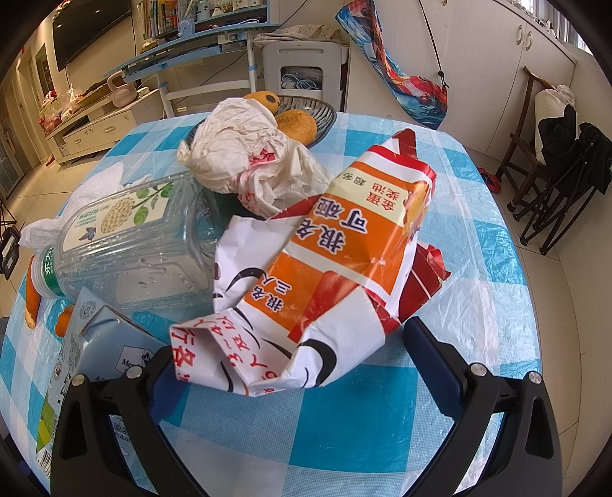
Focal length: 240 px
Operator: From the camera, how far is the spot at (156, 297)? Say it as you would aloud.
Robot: four inches
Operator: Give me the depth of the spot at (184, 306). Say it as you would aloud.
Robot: four inches
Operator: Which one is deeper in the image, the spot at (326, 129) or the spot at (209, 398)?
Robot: the spot at (326, 129)
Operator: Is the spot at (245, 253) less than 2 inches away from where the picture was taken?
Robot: no
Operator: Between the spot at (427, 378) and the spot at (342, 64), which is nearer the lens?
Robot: the spot at (427, 378)
